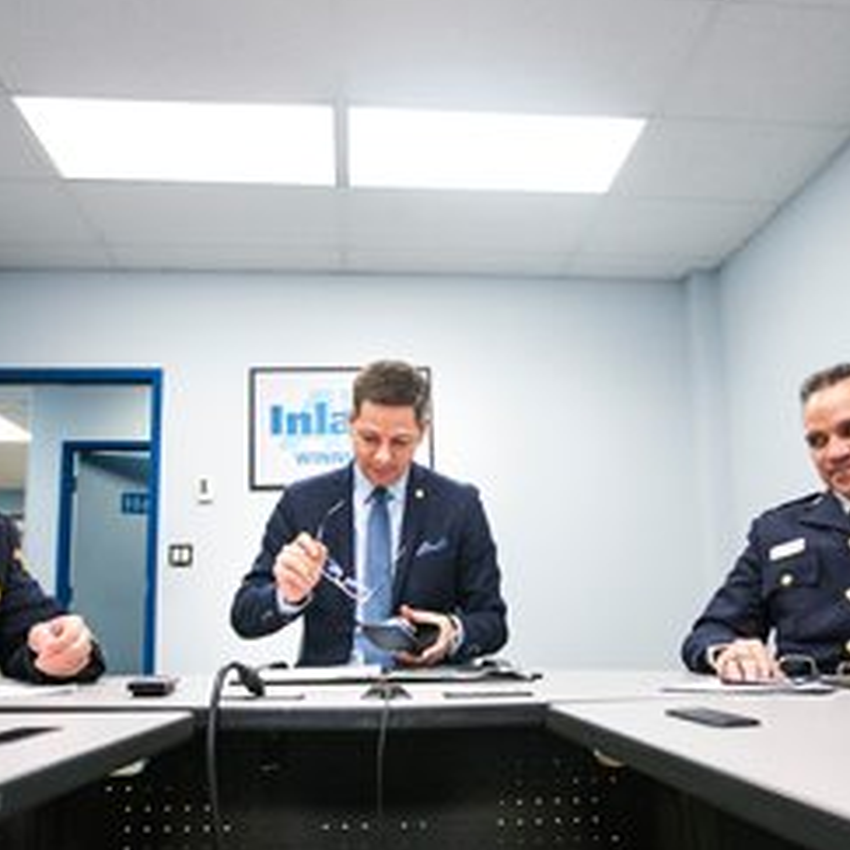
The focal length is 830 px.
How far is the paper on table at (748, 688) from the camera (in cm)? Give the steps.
Edges: (660, 686), (835, 687)
Physical size ≈ 24.5 cm
Size in pixels = sqrt((835 - 660)^2 + (687 - 686)^2) = 175 px
Distance from the camera = focal length * physical size / size in pixels = 830 * 24.5 / 175 = 116.2 cm
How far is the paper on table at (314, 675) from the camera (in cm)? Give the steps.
Edges: (260, 675), (383, 673)
Physical size ≈ 22.1 cm
Size in pixels = sqrt((383 - 260)^2 + (675 - 673)^2) = 123 px
Distance from the camera = focal length * physical size / size in pixels = 830 * 22.1 / 123 = 149.1 cm
